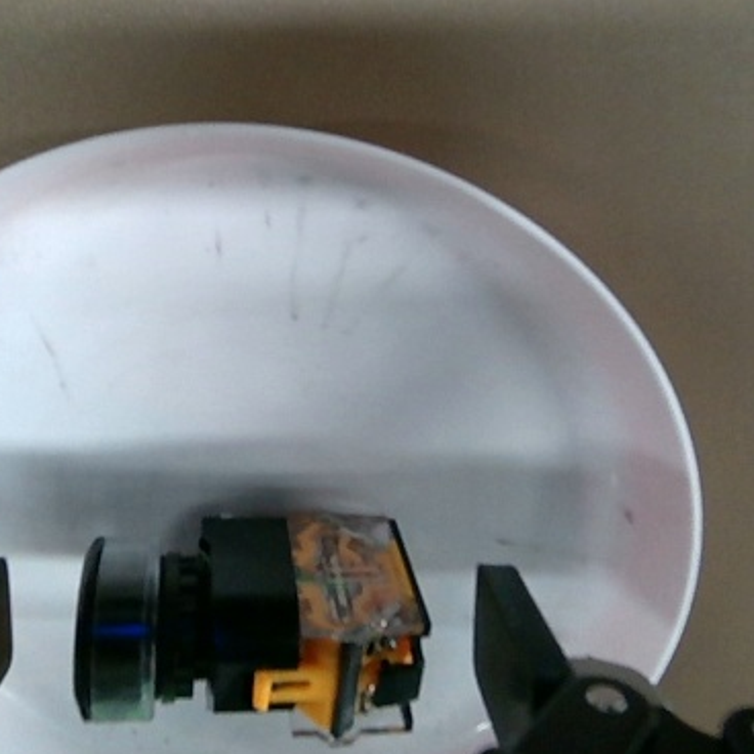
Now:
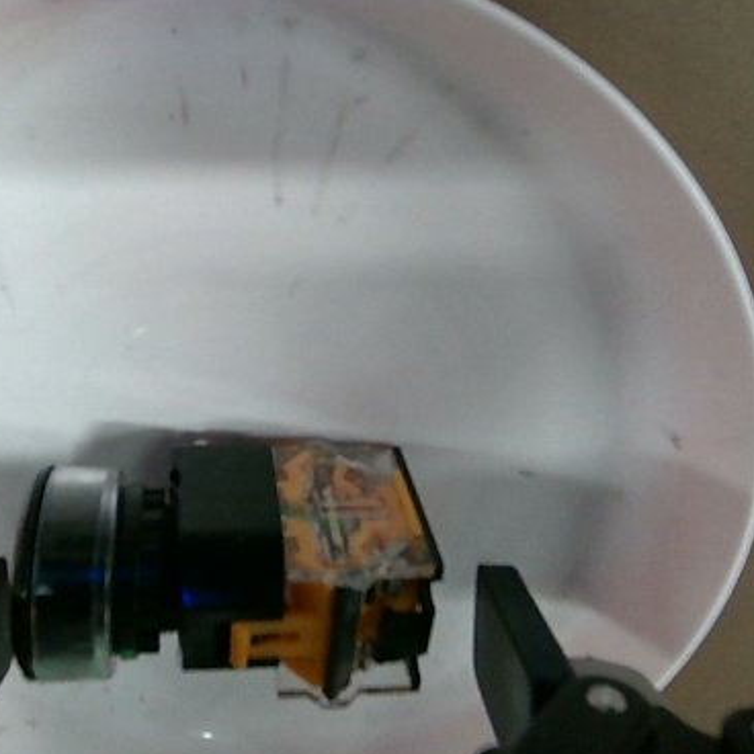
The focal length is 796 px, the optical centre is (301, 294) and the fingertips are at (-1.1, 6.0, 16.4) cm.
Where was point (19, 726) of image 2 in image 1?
out of view
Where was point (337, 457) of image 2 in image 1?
[341, 529]
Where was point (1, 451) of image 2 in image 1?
[54, 520]
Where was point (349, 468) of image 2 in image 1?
[352, 538]
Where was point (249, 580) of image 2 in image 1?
[270, 636]
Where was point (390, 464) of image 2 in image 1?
[386, 534]
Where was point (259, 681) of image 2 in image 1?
[276, 722]
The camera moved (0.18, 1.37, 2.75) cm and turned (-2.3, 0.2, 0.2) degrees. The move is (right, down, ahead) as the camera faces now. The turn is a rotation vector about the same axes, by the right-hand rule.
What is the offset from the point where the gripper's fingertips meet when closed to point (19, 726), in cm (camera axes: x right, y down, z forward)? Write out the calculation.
Match in image 1: out of view, so can't triangulate
Depth by eye ≈ 17.6 cm
Right of the camera ≈ -6.3 cm
Down from the camera ≈ 9.7 cm
From the fingertips = (right, down, depth) - fingertips = (-6.3, 9.7, 17.6) - (-1.1, 6.0, 16.4) = (-5.2, 3.7, 1.2) cm
If I closed now, would that point be between the fingertips? no
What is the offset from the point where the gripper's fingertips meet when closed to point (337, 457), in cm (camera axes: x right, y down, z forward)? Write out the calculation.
Match in image 1: (341, 529)
Lens distortion: small
Without the rotation = (341, 529) rotated by (2.3, -0.2, -0.2) degrees = (339, 494)
Parallax in y = 494 - 457 = 37 px
Pixels from centre = 494 - 294 = 200 px
Depth = (focal length · move down - pixels from centre · move ahead) / parallax = (796 · 1.37 - 200 · 2.75) / 37 = (1090.52 - 550) / 37 = 540.52 / 37 = 14.6 cm
Right of the camera = (x - centre x) · depth / focal length = (337 - 301) · 14.6 / 796 = 0.7 cm
Down from the camera = (y - centre y) · depth / focal length = (457 - 294) · 14.6 / 796 = 3.0 cm
From the fingertips = (right, down, depth) - fingertips = (0.7, 3.0, 14.6) - (-1.1, 6.0, 16.4) = (1.8, -3.0, -1.8) cm
If I closed now, would that point be between the fingertips? no
